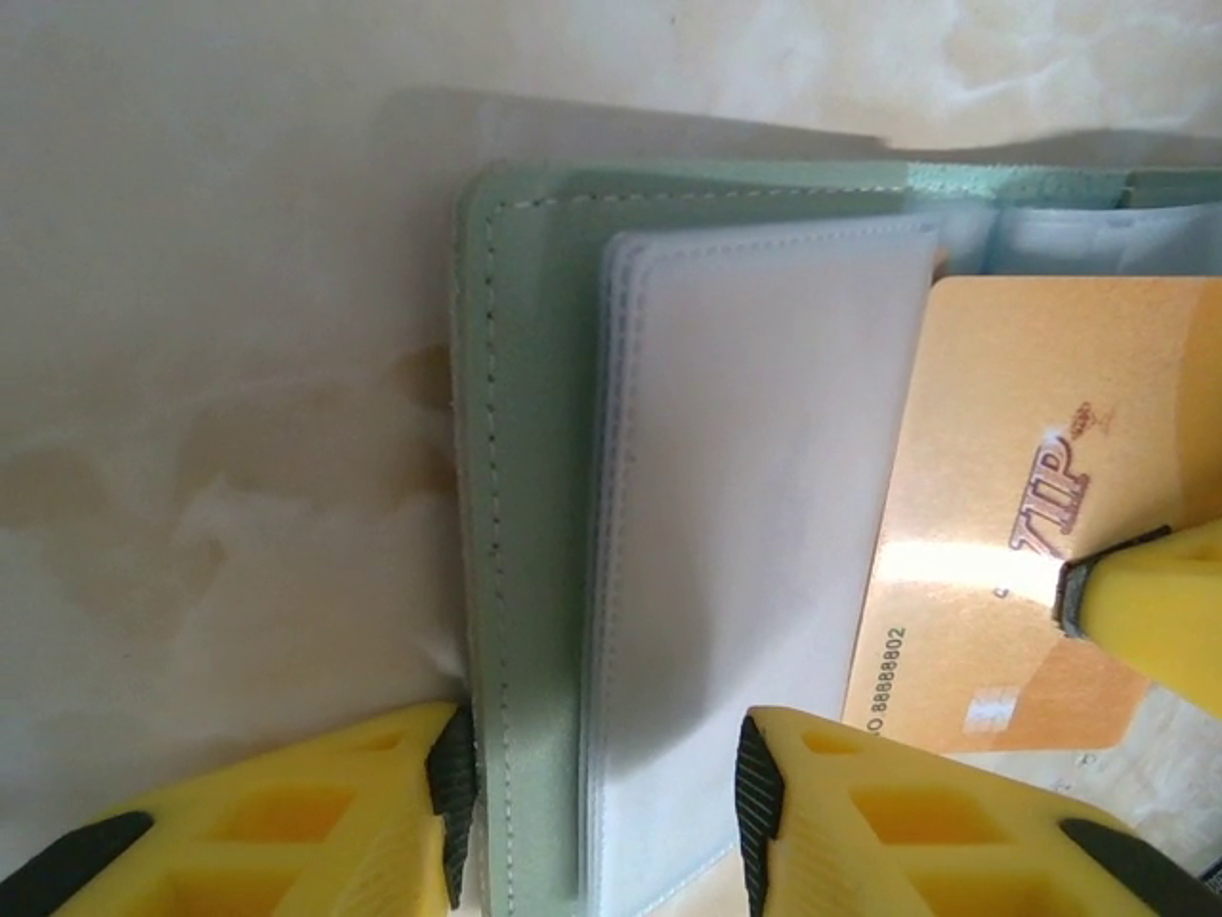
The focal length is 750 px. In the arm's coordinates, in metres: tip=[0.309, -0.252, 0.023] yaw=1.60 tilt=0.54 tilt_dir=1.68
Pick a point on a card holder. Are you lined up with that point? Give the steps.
Card holder: at (757, 344)
Where the gripper would land: (604, 739)
Offset right in the picture ≈ 0.017 m
Offset up in the picture ≈ 0.049 m
Picture right, in the arm's axes = (cos(yaw), sin(yaw)) = (cos(1.60), sin(1.60)) = (-0.029, 1.000)
Picture up, in the arm's axes = (-sin(yaw), cos(yaw)) = (-1.000, -0.029)
Move = offset right * picture right + offset up * picture up = 0.017 * (-0.029, 1.000) + 0.049 * (-1.000, -0.029) = (-0.049, 0.016) m
Target = tip + move = (0.309, -0.252) + (-0.049, 0.016) = (0.260, -0.236) m
Length of the move = sqrt((-0.049)^2 + 0.016^2) = 0.052 m
Lined up (within 0.02 m)? 0.052 >= 0.02, so no
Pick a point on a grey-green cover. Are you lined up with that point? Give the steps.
Grey-green cover: at (537, 224)
Where the gripper would land: (604, 739)
Offset right in the picture ≈ -0.005 m
Offset up in the picture ≈ 0.062 m
Picture right, in the arm's axes = (cos(yaw), sin(yaw)) = (cos(1.60), sin(1.60)) = (-0.029, 1.000)
Picture up, in the arm's axes = (-sin(yaw), cos(yaw)) = (-1.000, -0.029)
Move = offset right * picture right + offset up * picture up = -0.005 * (-0.029, 1.000) + 0.062 * (-1.000, -0.029) = (-0.062, -0.007) m
Target = tip + move = (0.309, -0.252) + (-0.062, -0.007) = (0.247, -0.259) m
Length of the move = sqrt((-0.062)^2 + (-0.007)^2) = 0.062 m
Lined up (within 0.02 m)? 0.062 >= 0.02, so no
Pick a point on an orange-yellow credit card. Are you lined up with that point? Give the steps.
Orange-yellow credit card: at (1062, 430)
Where the gripper would land: (604, 739)
Offset right in the picture ≈ 0.070 m
Offset up in the picture ≈ 0.031 m
Picture right, in the arm's axes = (cos(yaw), sin(yaw)) = (cos(1.60), sin(1.60)) = (-0.029, 1.000)
Picture up, in the arm's axes = (-sin(yaw), cos(yaw)) = (-1.000, -0.029)
Move = offset right * picture right + offset up * picture up = 0.070 * (-0.029, 1.000) + 0.031 * (-1.000, -0.029) = (-0.033, 0.069) m
Target = tip + move = (0.309, -0.252) + (-0.033, 0.069) = (0.276, -0.183) m
Length of the move = sqrt((-0.033)^2 + 0.069^2) = 0.076 m
Lined up (within 0.02 m)? 0.076 >= 0.02, so no
